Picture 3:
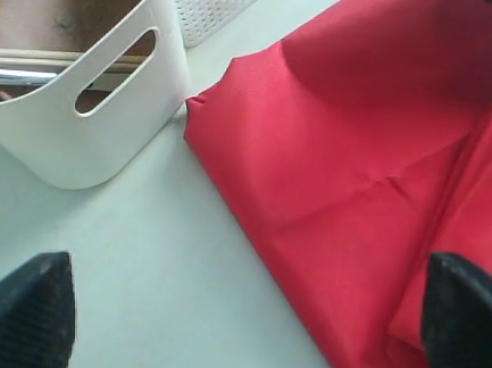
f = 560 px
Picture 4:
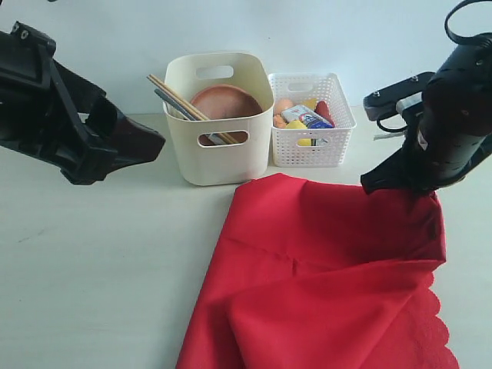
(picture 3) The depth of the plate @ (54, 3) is forty-one centimetres.
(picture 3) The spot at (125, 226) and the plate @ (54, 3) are eighteen centimetres apart.
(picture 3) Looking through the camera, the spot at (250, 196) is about forty-one centimetres away.
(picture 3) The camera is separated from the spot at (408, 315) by thirty-seven centimetres.
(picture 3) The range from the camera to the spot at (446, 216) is forty centimetres.
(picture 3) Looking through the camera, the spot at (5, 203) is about forty-six centimetres away.
